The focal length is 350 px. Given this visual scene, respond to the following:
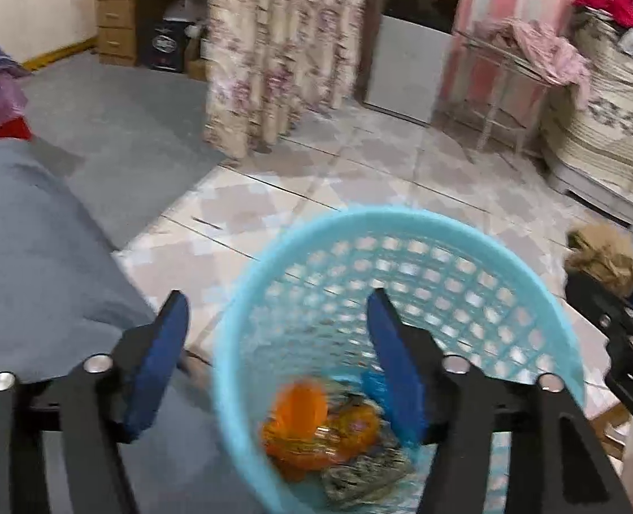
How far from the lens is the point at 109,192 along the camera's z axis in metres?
0.955

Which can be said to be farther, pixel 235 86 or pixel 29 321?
pixel 235 86

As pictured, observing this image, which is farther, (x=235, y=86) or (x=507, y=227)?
(x=507, y=227)

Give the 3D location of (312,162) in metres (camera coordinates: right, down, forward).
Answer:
(-0.010, -0.338, 1.228)

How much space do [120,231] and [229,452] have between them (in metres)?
0.894

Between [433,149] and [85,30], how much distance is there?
8.830 ft

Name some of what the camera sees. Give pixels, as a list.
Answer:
- light blue mesh basket (394, 235)

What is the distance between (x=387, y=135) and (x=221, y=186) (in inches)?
32.41

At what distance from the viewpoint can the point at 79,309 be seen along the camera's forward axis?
17.4 centimetres

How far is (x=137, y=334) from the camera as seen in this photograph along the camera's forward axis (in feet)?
0.278

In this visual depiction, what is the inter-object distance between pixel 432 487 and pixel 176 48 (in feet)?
7.078

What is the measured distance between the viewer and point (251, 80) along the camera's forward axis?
36.11 inches

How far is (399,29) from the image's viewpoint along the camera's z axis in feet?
4.420

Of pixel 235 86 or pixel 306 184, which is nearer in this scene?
pixel 235 86

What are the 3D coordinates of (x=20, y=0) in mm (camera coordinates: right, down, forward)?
(-1987, -1689, 1206)

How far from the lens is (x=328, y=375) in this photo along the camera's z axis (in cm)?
38.7

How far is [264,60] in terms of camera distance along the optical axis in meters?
0.920

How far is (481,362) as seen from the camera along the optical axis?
11.65 inches
